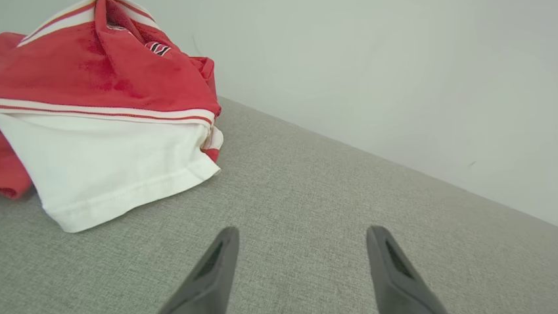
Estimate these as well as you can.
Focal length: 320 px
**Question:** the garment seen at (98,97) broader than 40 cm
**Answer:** No.

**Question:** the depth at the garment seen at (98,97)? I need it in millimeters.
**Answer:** Around 253 mm.

